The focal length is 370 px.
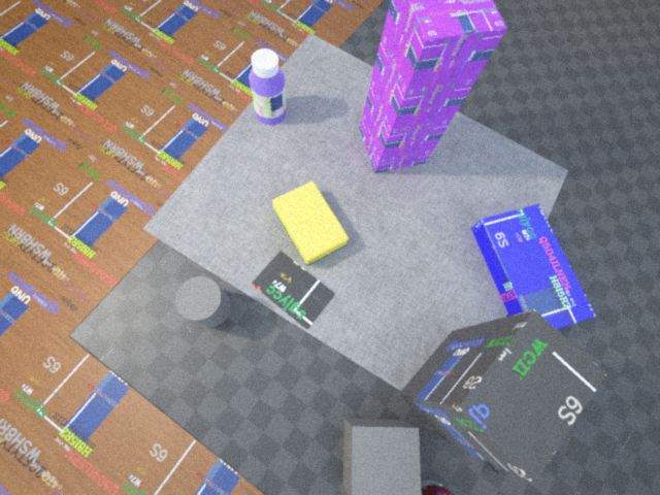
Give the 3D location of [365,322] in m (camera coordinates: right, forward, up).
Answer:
(0.042, 0.429, -0.087)

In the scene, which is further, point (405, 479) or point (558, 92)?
point (558, 92)

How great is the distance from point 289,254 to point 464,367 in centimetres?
23.5

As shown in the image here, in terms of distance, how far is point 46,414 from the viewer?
0.953 meters

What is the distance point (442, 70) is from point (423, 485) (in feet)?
1.329

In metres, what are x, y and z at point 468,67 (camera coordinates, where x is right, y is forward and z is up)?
(0.128, 0.339, 0.166)

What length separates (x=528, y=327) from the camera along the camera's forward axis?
0.906 feet

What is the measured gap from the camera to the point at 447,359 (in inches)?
14.24

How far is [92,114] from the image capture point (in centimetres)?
124.3

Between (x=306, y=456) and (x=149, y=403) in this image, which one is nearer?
(x=306, y=456)

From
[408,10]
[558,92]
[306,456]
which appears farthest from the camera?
[558,92]

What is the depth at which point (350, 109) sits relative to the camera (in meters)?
0.523

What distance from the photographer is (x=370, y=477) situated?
0.327 meters

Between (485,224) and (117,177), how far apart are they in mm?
1154

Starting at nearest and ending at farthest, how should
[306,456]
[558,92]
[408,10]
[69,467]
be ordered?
[408,10]
[306,456]
[558,92]
[69,467]

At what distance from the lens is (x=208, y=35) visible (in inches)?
54.75

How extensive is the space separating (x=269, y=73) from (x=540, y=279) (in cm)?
39.8

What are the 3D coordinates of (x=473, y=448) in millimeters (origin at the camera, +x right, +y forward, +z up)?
(121, 308, -168)

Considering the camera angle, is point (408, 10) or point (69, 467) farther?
point (69, 467)

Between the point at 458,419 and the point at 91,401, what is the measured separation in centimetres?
104.3

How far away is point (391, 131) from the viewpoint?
1.332 feet

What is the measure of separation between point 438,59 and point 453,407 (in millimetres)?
284

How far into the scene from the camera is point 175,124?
1257 mm
